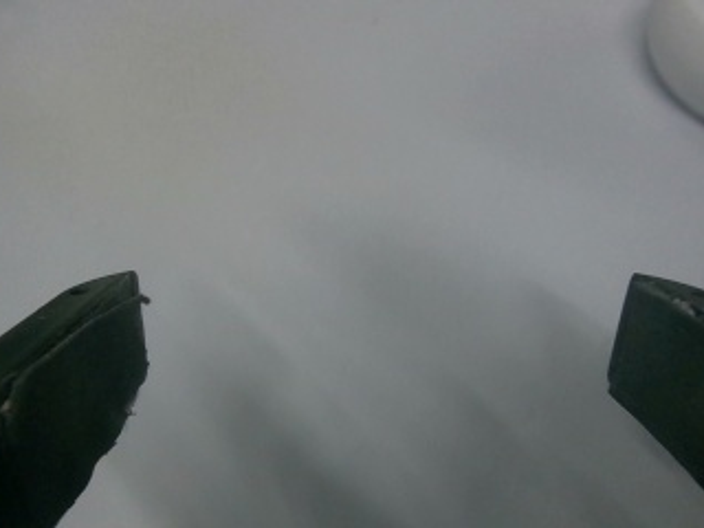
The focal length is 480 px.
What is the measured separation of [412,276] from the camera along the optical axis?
15.1 centimetres

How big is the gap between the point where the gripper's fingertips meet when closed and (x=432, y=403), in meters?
0.040

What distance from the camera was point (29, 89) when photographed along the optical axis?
221 millimetres

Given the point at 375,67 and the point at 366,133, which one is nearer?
the point at 366,133

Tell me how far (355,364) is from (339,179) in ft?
0.233

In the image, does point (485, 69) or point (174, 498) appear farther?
point (485, 69)

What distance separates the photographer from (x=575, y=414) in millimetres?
125

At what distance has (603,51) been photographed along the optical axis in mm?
203

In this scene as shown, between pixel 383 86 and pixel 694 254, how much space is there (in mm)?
126

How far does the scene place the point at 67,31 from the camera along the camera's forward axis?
0.807ft

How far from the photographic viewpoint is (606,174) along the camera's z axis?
16.7 centimetres

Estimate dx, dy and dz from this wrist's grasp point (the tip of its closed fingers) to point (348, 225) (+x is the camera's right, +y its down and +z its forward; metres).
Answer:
(-0.004, -0.020, 0.050)

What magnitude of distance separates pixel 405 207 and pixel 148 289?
9.1cm

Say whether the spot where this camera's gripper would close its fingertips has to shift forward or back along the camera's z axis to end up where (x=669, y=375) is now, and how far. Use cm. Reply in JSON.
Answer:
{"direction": "back", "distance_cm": 3.4}

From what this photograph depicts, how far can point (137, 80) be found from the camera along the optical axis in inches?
8.55

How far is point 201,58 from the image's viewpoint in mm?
223

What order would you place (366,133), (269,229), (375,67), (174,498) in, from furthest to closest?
(375,67)
(366,133)
(269,229)
(174,498)

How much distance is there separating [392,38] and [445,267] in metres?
0.124

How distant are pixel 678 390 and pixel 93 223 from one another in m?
0.179

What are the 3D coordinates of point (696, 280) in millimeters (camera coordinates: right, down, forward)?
(100, 5, 143)

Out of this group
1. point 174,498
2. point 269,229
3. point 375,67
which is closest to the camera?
point 174,498

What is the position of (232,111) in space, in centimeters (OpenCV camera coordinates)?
(-5.1, -6.5, 20.0)

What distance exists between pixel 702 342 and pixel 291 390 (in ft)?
0.311

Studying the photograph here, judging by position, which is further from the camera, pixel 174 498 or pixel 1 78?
pixel 1 78

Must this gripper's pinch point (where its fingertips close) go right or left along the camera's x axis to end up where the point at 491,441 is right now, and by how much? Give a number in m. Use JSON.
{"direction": "right", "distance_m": 0.032}

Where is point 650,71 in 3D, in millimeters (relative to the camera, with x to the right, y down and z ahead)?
(117, -76, 194)

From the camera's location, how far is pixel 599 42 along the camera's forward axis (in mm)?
206
